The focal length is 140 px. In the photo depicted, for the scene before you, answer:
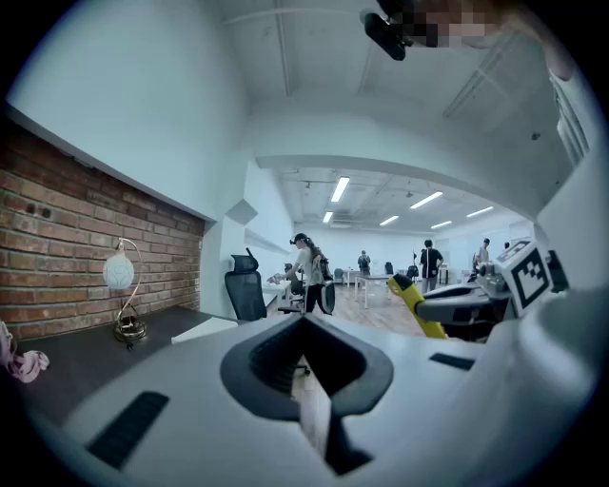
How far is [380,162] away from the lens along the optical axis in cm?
128.6

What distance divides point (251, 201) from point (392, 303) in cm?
419.6

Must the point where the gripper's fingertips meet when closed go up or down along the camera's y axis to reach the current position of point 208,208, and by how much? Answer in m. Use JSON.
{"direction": "up", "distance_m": 0.323}

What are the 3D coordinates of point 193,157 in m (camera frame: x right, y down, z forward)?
(-0.726, -0.573, 0.726)

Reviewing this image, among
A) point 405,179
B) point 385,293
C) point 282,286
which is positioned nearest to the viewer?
point 282,286

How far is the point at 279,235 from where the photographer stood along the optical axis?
3.374 m

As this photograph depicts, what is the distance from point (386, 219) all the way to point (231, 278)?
5.177m

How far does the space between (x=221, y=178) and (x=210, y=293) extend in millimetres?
987

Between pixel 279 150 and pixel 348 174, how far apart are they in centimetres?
236.5

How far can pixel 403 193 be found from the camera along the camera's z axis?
11.347 ft

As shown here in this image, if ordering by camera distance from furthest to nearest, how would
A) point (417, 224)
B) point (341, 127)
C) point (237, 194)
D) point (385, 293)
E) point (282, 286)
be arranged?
point (417, 224) → point (385, 293) → point (282, 286) → point (341, 127) → point (237, 194)

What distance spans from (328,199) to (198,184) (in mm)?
3891

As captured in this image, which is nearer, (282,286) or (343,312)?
(282,286)

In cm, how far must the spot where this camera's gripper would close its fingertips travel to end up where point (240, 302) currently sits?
115.3

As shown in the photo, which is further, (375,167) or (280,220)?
(280,220)

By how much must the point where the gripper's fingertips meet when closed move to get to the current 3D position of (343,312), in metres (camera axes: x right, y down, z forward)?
(0.881, 1.496, 2.864)

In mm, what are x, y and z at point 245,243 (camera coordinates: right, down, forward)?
(-829, -9, 1986)

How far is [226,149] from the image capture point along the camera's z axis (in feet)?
3.611

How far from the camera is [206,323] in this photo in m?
0.501

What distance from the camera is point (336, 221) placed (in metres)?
4.799

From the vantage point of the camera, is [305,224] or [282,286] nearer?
[282,286]

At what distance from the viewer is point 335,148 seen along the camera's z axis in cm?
127.0

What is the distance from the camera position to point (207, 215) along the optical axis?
96.4 cm

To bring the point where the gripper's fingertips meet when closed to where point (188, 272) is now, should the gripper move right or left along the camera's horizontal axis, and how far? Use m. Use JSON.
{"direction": "left", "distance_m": 0.885}

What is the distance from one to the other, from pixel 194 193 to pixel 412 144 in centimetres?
232.0

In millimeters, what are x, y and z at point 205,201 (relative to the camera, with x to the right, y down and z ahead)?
(-727, -315, 917)

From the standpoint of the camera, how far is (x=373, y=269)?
465.5 cm
